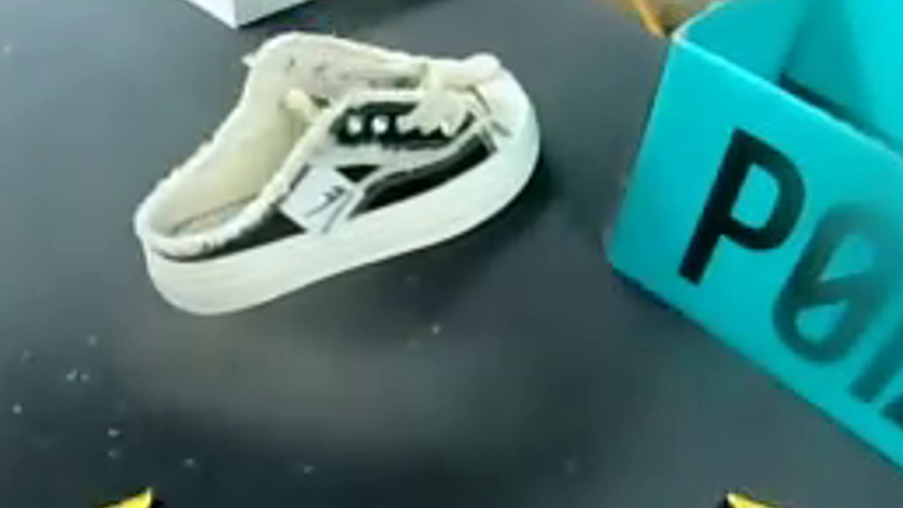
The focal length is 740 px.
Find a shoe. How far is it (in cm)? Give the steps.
Pixel: (362, 155)
Edges: (289, 37), (366, 263)
Apparent size = sqrt((366 - 289)^2 + (263 - 37)^2) = 239 px
Physical size: about 13.8 cm
Distance = focal length * physical size / apparent size = 740 * 13.8 / 239 = 42.7 cm
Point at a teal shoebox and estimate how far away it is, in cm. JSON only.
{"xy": [901, 211], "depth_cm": 28.9}
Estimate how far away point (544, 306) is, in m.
0.413
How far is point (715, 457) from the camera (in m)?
0.350
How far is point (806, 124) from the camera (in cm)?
30.4
